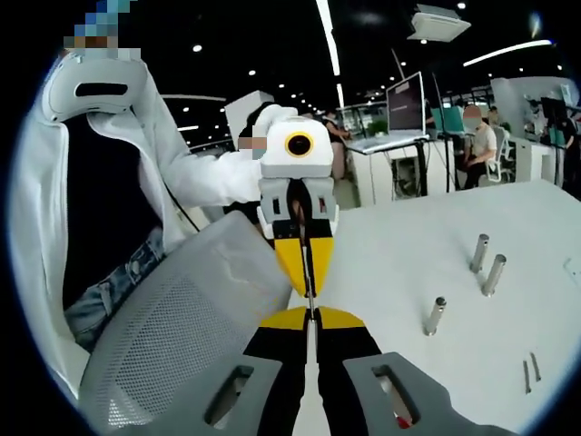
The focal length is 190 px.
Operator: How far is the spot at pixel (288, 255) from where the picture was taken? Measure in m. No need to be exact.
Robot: It's roughly 0.14 m from the lens.
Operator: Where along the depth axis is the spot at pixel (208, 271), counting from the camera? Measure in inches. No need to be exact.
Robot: Around 10 in.
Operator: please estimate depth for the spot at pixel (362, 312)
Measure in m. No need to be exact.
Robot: I'd say 0.24 m.
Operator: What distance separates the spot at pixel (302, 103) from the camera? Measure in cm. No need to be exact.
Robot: I'd estimate 462 cm.
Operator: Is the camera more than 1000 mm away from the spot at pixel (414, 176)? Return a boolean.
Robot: True
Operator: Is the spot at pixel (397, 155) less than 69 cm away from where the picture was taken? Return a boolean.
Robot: False
